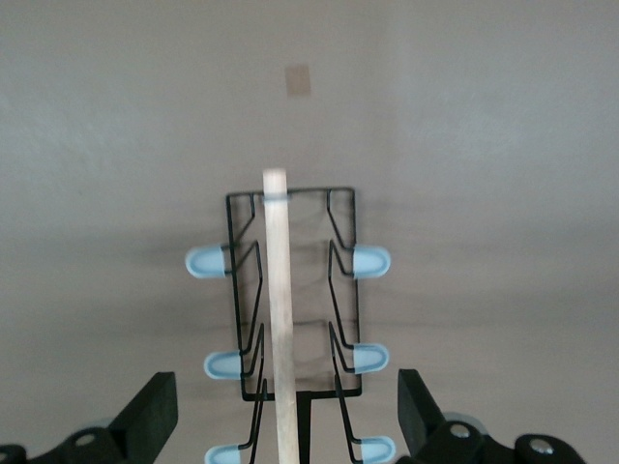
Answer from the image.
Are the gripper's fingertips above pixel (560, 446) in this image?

Yes.

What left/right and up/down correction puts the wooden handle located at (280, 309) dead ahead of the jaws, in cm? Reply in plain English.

About 1.0 cm to the left and 1.1 cm up.

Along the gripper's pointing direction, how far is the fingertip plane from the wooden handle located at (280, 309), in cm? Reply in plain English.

I'd say 6.9 cm.

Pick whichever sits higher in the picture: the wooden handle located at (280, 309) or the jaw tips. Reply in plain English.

In the picture, the wooden handle located at (280, 309) appears higher than the jaw tips.

